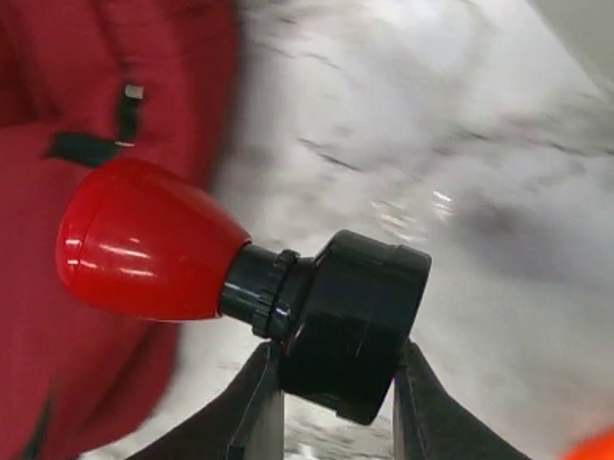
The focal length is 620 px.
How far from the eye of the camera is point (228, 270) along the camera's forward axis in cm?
13.8

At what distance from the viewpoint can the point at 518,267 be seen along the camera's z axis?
16.9cm

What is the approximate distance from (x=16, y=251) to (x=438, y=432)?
0.221 meters

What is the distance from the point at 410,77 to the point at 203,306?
3.37 inches

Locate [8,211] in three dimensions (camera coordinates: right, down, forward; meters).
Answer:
(-0.119, -0.007, 0.260)

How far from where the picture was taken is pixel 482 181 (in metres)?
0.169

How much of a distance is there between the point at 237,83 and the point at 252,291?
95 millimetres

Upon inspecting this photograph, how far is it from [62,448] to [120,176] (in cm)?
14.1

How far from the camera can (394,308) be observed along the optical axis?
0.127 metres

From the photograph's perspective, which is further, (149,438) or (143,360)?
(149,438)

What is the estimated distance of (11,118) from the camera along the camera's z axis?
8.93 inches

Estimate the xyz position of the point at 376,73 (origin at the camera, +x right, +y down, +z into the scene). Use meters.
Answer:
(0.020, -0.045, 0.178)

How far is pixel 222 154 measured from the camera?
0.723 feet

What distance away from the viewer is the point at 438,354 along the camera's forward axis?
19.3 centimetres

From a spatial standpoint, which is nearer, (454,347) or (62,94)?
(454,347)

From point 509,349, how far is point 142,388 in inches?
5.99

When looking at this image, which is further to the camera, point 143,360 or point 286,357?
point 143,360

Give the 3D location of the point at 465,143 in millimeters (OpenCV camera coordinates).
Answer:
(44, -24, 168)

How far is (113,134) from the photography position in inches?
8.47

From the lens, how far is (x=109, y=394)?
9.42 inches

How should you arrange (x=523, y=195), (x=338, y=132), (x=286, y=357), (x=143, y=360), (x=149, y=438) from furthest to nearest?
(x=149, y=438)
(x=143, y=360)
(x=338, y=132)
(x=523, y=195)
(x=286, y=357)

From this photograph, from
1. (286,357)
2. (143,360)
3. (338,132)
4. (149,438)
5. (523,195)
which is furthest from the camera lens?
(149,438)

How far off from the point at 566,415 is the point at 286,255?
0.330ft
